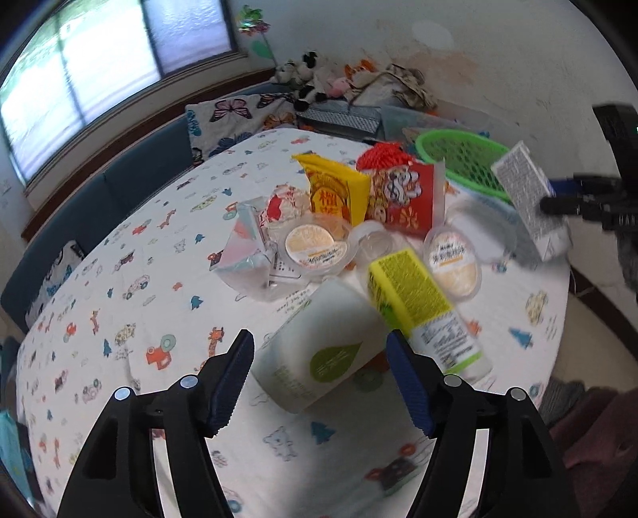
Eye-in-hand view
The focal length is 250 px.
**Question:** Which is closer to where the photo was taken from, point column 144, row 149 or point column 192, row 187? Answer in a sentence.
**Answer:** Point column 192, row 187 is closest.

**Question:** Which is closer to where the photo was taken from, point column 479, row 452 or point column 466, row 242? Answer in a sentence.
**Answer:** Point column 479, row 452 is closest.

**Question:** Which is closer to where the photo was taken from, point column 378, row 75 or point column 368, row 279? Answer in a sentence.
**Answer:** Point column 368, row 279 is closest.

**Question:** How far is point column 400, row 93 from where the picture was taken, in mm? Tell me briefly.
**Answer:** Close to 850 millimeters.

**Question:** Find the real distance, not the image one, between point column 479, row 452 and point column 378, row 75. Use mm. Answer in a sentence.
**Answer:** It comes to 1295 millimeters.

